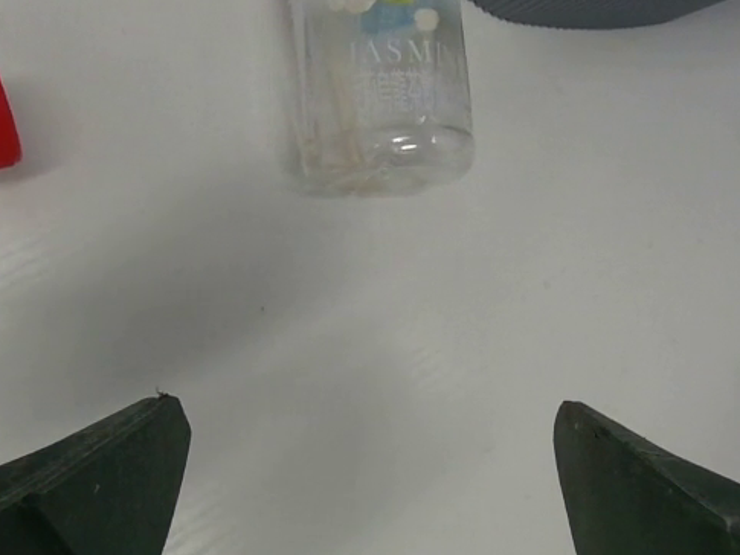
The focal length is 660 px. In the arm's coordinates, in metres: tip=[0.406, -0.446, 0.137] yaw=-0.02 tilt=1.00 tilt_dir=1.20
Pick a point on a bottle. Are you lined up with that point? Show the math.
Bottle: at (386, 142)
Spot straight below the gripper: (234, 385)
Error right in the picture ≈ 0.036 m
Error up in the picture ≈ 0.084 m
Picture right, in the arm's axes = (cos(yaw), sin(yaw)) = (cos(-0.02), sin(-0.02)) = (1.000, -0.020)
Picture up, in the arm's axes = (-sin(yaw), cos(yaw)) = (0.020, 1.000)
Move = error right × picture right + error up × picture up = 0.036 × (1.000, -0.020) + 0.084 × (0.020, 1.000) = (0.038, 0.083) m
Goal = tip + move = (0.406, -0.446) + (0.038, 0.083) = (0.444, -0.363) m
Distance to move = √(0.038² + 0.083²) = 0.091 m
Lined up (within 0.02 m)? 0.091 ≥ 0.02, so no
